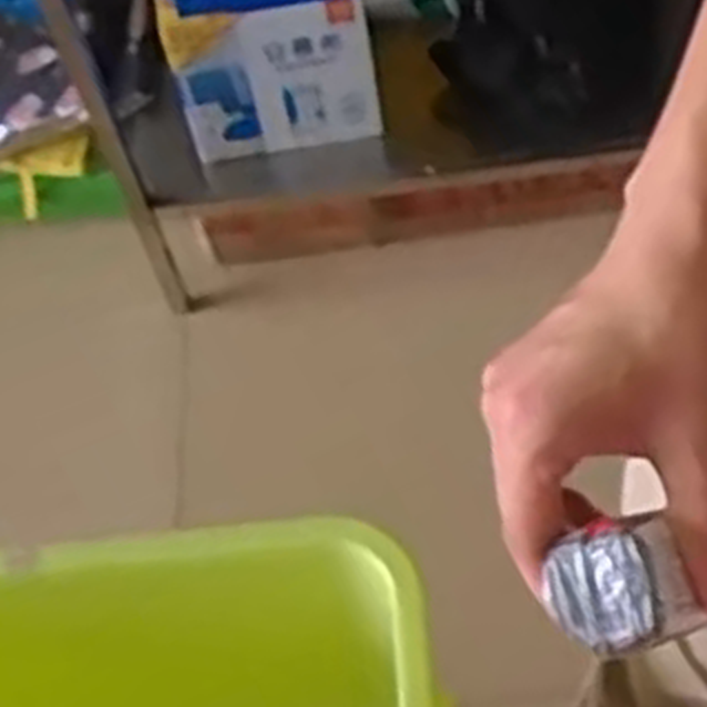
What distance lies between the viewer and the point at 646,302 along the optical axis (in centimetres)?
46.2

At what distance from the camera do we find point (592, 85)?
5.296 feet

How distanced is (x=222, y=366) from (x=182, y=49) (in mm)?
573

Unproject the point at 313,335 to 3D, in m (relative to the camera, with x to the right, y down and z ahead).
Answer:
(-0.058, -0.029, 1.962)

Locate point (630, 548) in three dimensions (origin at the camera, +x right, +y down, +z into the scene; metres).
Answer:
(0.097, 0.067, 0.457)

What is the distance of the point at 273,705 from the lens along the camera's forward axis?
1.25 meters

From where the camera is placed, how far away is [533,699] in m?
1.52

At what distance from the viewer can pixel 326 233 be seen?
1.86 metres

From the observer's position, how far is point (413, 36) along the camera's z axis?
176.0cm

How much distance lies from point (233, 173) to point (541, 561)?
1301mm

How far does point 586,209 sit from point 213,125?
1.835 ft

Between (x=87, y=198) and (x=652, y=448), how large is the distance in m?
1.54

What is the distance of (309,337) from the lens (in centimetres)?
196.0

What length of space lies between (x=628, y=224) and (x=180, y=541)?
0.56 m

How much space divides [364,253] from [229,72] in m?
0.43

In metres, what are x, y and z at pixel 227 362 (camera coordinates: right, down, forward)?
(-0.183, 0.009, 1.949)

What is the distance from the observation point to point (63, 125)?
174.9cm

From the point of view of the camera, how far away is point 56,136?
5.756ft
